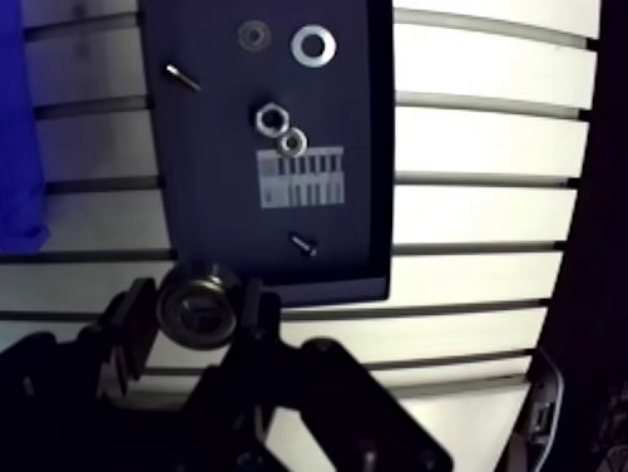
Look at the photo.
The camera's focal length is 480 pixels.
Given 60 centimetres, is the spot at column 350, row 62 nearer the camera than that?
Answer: Yes.
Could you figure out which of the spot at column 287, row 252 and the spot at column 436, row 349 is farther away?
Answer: The spot at column 436, row 349.
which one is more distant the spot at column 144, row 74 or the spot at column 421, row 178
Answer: The spot at column 421, row 178.
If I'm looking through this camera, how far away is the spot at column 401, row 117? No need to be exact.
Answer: 28 centimetres.
